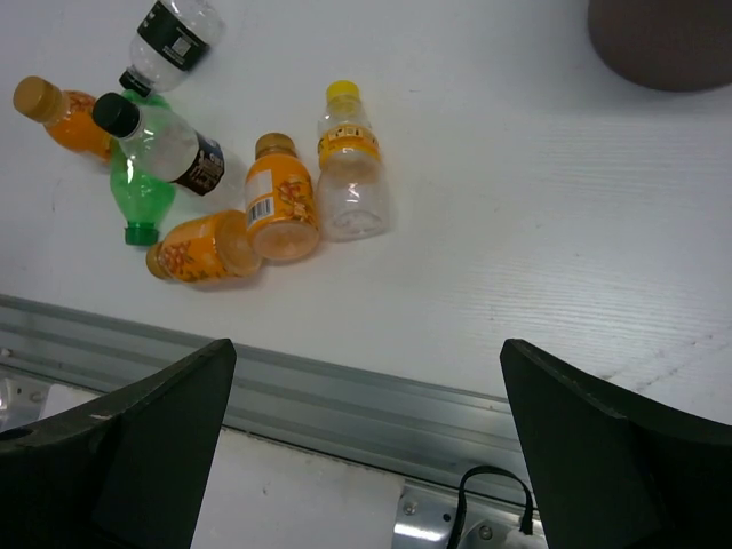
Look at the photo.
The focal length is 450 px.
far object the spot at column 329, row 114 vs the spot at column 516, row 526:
the spot at column 329, row 114
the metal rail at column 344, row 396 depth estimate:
16 in
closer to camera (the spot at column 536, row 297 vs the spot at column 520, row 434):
the spot at column 520, row 434
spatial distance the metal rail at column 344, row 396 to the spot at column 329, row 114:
10 in
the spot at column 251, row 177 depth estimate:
16 in
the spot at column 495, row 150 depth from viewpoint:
16 in
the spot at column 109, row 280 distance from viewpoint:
20 in
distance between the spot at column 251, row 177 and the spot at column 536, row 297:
11 in
